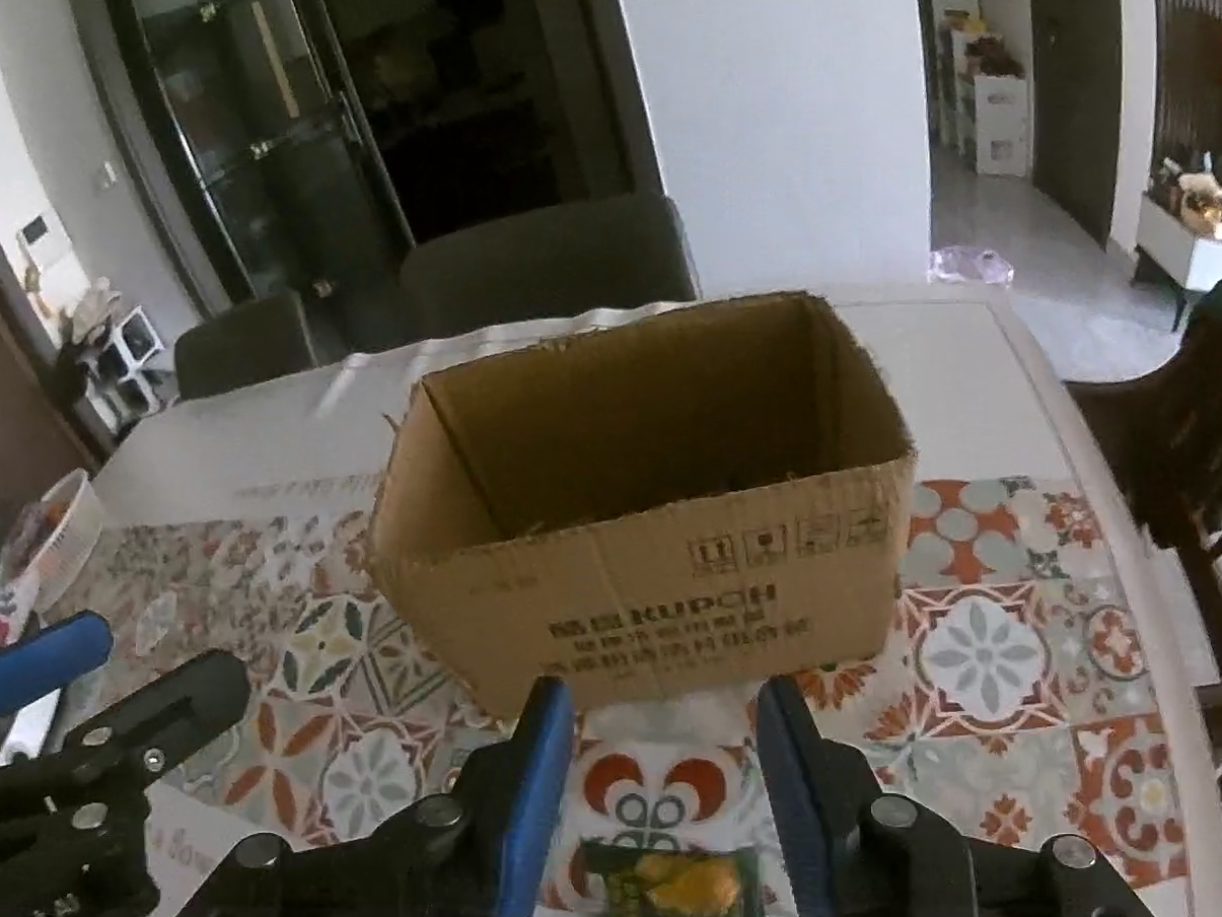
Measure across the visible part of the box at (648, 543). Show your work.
Physical span ≈ 19.9 cm
Edge pixels: (606, 329), (678, 691)
Span in the image = √((678 - 606)² + (691 - 329)²) = 369 px
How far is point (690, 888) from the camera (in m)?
0.264
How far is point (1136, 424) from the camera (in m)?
0.484
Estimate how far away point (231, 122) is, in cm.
117.8
